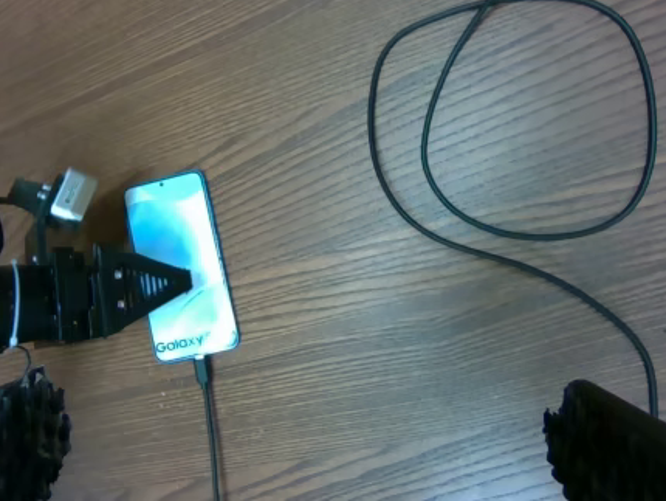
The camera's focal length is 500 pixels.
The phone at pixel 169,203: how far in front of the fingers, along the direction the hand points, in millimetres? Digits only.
341

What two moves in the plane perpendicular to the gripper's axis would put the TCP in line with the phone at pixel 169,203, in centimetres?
left 13.4, down 10.2

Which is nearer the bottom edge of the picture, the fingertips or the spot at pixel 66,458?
the spot at pixel 66,458

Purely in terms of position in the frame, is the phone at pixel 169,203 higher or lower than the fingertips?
higher

